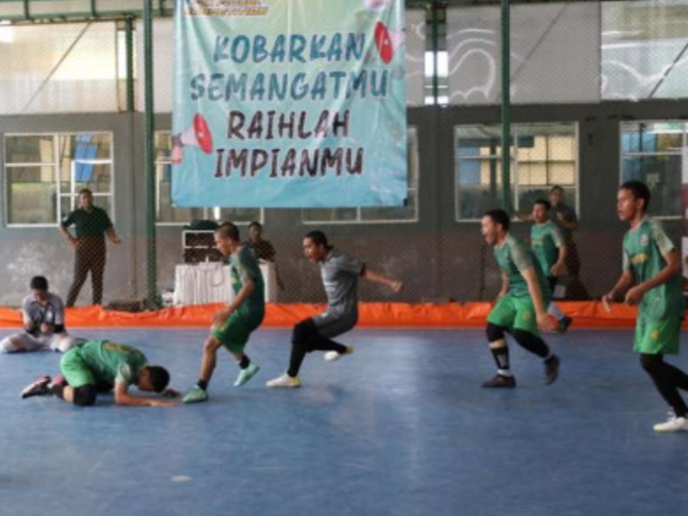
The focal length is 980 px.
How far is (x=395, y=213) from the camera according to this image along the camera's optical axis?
17.8 metres

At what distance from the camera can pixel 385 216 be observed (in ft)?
58.4

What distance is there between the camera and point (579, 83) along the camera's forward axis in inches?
672

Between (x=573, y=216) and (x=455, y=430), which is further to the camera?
(x=573, y=216)

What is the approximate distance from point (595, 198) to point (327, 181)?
5801mm

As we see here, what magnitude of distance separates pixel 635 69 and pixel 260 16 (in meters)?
6.93

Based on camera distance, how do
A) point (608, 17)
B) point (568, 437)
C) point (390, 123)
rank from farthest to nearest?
point (608, 17) > point (390, 123) > point (568, 437)

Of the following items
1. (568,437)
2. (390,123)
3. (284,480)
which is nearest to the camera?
(284,480)

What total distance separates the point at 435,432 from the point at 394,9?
26.0 feet

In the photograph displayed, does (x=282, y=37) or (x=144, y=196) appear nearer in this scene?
(x=282, y=37)

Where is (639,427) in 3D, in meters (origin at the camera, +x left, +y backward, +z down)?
(-2.25, -7.44, 1.29)

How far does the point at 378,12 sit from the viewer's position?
45.0ft

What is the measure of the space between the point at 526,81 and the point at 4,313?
9.58 meters

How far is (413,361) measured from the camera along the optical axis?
428 inches

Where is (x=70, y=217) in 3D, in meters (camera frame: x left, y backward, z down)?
(4.33, -15.49, -0.64)

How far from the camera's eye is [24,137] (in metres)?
18.5

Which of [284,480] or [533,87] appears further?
[533,87]

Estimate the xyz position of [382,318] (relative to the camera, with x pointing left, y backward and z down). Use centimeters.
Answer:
(-55, -1406, 87)

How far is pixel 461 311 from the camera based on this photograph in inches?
549

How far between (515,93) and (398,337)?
6.41 meters

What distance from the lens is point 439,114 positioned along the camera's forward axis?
17.5 metres

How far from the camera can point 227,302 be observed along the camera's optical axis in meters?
15.5

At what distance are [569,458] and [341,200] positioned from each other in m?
7.77
